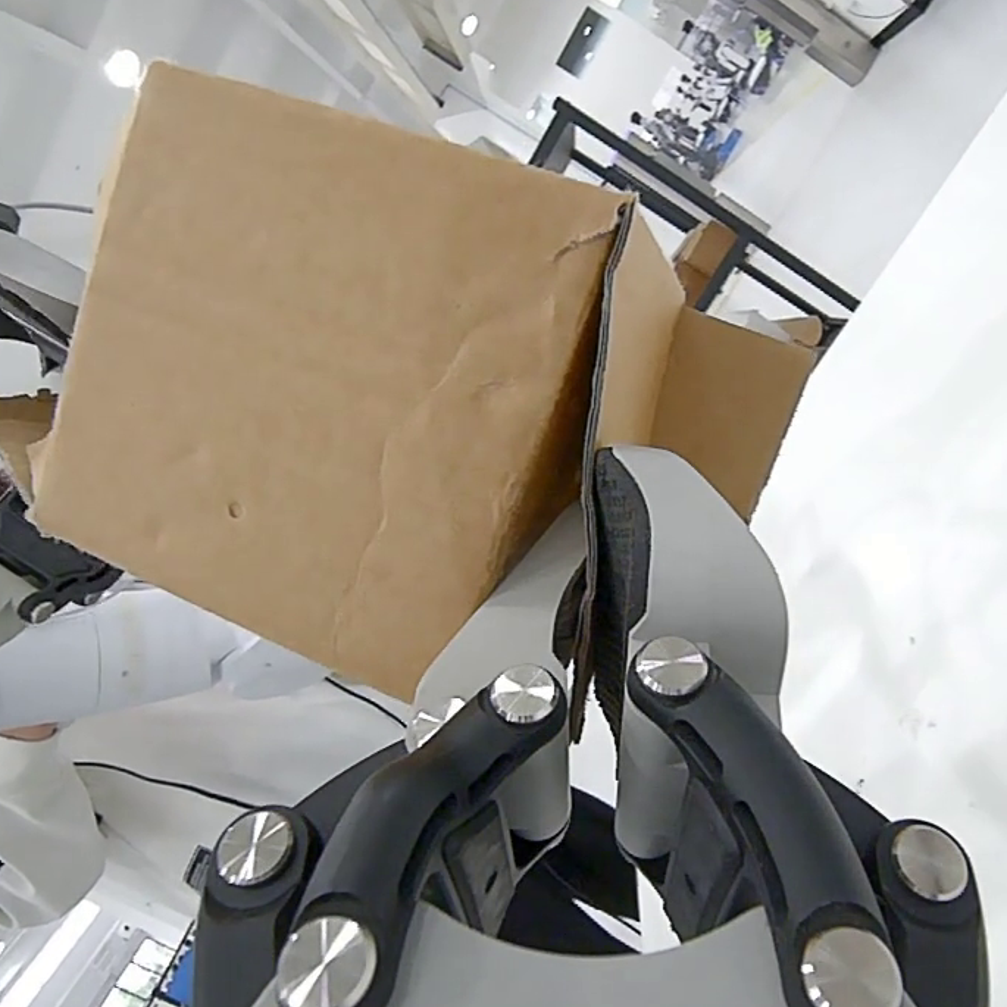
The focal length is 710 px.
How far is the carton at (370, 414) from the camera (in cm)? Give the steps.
Physical size ~ 8.4 cm
Endpoints: (266, 636), (492, 159)
Apparent size = sqrt((492 - 266)**2 + (636 - 159)**2) = 528 px
Depth = focal length * physical size / apparent size = 710 * 8.4 / 528 = 11.3 cm
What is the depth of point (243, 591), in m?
0.12
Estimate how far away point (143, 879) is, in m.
0.74
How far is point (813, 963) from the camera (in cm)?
6.2
